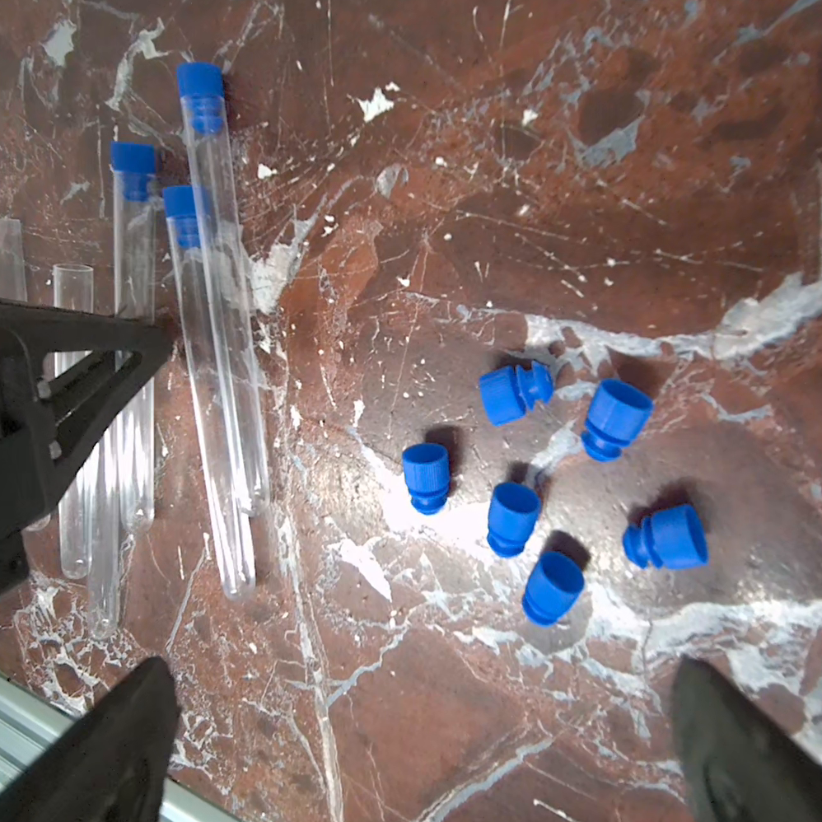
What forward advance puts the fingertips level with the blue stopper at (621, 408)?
7.1 cm

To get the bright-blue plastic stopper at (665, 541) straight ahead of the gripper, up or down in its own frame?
down

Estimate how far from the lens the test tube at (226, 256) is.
21.8 cm

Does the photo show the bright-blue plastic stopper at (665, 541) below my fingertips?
no

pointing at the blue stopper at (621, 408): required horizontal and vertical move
5.5 cm right; 0.9 cm up

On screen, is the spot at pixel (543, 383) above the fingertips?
yes

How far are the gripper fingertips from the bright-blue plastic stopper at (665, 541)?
9.1 cm

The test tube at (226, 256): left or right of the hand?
left

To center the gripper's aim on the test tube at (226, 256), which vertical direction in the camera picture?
up

